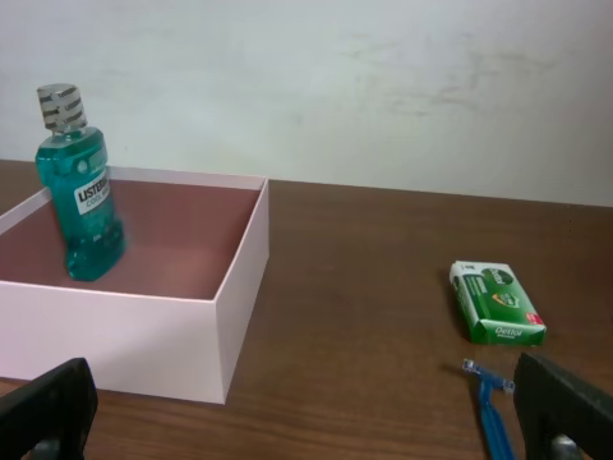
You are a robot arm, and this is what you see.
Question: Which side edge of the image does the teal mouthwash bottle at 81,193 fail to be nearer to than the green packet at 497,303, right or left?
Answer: right

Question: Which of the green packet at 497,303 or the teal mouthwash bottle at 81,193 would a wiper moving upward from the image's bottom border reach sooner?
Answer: the green packet

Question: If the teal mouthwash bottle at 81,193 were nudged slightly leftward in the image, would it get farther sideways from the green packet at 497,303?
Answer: yes

